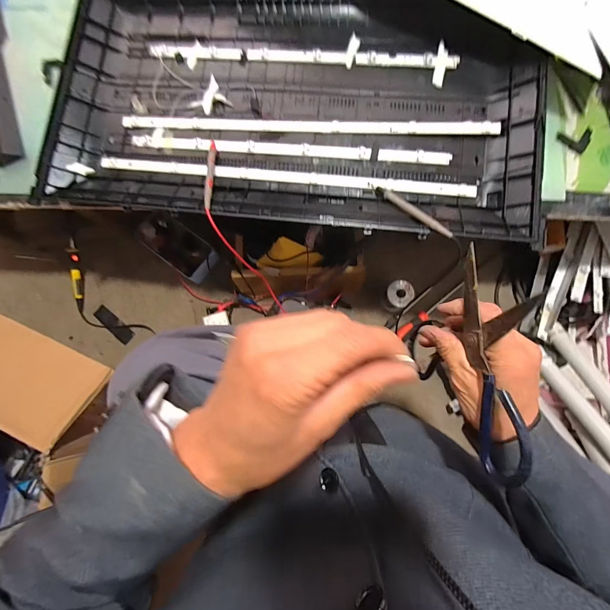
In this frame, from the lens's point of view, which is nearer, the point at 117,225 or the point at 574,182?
the point at 574,182

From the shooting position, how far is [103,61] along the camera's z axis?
52.3cm

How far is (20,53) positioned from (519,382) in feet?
2.87

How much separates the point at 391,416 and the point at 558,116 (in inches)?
20.92

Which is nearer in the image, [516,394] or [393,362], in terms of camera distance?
[393,362]

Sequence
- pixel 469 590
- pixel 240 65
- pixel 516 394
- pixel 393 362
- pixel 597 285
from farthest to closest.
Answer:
pixel 597 285 → pixel 240 65 → pixel 516 394 → pixel 469 590 → pixel 393 362

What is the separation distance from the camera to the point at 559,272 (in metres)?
0.65

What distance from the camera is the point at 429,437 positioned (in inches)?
16.76

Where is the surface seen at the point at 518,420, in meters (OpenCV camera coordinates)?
(0.163, 0.089, 0.243)

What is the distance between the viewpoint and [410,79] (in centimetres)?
48.6

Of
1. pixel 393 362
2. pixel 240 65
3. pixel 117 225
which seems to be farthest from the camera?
pixel 117 225

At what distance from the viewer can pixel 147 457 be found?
18.8 centimetres

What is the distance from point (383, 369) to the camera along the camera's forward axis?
0.579ft

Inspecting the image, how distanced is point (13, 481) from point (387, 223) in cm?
65.4

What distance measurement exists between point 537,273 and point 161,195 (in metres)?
0.76

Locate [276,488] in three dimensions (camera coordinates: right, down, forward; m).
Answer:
(-0.031, 0.201, 0.348)

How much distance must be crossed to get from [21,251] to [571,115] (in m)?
1.15

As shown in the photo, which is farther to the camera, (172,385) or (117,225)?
(117,225)

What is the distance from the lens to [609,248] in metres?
0.63

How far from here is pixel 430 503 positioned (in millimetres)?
259

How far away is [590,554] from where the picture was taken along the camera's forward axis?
0.26 m

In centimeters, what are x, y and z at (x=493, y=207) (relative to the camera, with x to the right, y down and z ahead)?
(26.7, -13.8, 44.8)

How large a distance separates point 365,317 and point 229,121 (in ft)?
1.59
